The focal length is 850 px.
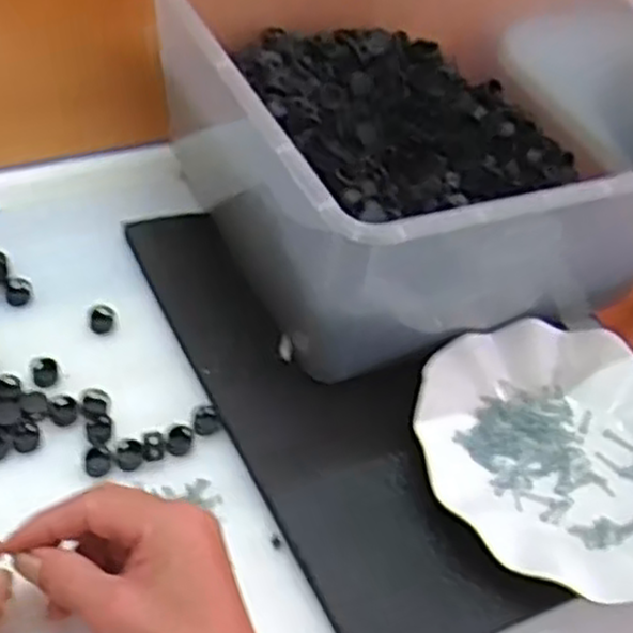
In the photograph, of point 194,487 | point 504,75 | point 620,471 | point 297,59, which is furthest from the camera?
point 504,75

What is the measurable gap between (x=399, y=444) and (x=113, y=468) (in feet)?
0.536

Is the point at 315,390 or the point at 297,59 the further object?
the point at 297,59

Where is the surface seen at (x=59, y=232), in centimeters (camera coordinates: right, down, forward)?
(-17.2, -5.6, 56.6)

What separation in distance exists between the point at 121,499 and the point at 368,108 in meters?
0.364

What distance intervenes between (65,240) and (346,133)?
197 millimetres

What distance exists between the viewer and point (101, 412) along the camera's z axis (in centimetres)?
47.9

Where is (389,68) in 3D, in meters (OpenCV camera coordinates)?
(0.050, -0.174, 0.650)

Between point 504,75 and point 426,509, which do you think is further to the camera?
point 504,75

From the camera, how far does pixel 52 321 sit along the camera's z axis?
519 millimetres

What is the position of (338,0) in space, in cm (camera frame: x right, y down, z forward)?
(1.3, -22.2, 65.3)

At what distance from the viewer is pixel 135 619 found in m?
0.338

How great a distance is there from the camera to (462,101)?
2.187 ft

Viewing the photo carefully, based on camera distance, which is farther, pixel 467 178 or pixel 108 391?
pixel 467 178

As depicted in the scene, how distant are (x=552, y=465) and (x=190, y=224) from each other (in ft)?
0.924

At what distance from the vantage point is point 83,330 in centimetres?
51.9

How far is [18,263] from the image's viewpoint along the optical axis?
54.2cm

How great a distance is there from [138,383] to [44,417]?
60 mm

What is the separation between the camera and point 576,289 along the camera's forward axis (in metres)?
0.615

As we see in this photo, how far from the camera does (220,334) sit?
53.5cm

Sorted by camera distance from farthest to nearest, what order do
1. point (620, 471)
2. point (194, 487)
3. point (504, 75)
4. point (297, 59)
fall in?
point (504, 75) → point (297, 59) → point (620, 471) → point (194, 487)

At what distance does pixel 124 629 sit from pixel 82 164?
396 mm

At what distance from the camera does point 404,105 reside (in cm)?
64.6
